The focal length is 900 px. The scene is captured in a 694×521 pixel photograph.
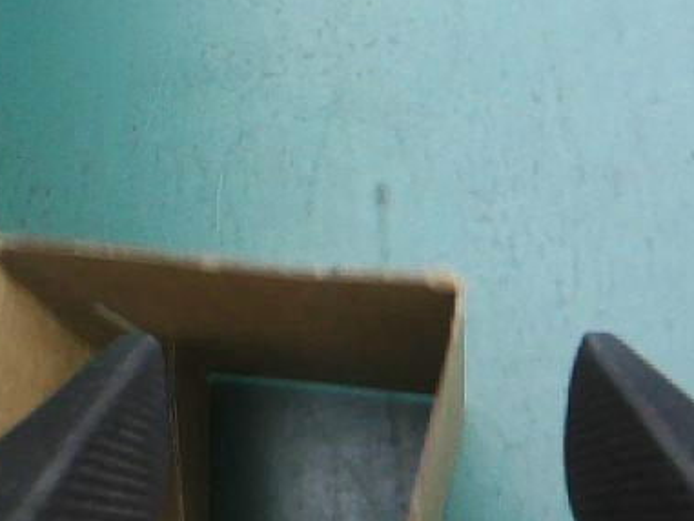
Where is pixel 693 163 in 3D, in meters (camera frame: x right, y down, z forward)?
(0.145, -0.041, 0.375)

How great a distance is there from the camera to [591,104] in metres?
0.39

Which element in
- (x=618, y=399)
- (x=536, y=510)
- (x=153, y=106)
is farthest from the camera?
(x=153, y=106)

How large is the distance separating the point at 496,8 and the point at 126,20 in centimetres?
17.5

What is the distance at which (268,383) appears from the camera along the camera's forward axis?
0.37 metres

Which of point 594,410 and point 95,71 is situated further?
point 95,71

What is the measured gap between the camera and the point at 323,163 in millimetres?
391

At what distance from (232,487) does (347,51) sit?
0.19 m

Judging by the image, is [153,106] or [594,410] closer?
[594,410]

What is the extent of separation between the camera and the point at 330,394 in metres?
0.36

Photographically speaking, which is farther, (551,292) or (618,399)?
(551,292)

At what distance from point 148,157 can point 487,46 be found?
16.0cm

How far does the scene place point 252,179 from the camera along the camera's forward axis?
39.2 centimetres

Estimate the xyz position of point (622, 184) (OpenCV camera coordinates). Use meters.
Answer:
(0.115, -0.032, 0.376)

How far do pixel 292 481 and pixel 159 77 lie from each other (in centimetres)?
18.9

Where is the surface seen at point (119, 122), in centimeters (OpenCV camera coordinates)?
(-10.4, -6.3, 40.6)

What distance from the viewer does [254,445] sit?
361 millimetres

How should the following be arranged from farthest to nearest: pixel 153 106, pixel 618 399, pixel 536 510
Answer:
pixel 153 106 → pixel 536 510 → pixel 618 399

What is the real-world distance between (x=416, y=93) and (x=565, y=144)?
0.07 meters

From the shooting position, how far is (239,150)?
0.40 m

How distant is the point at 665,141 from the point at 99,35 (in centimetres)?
26.2

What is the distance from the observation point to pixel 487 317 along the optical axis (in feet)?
1.20

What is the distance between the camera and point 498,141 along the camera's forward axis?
38.7cm
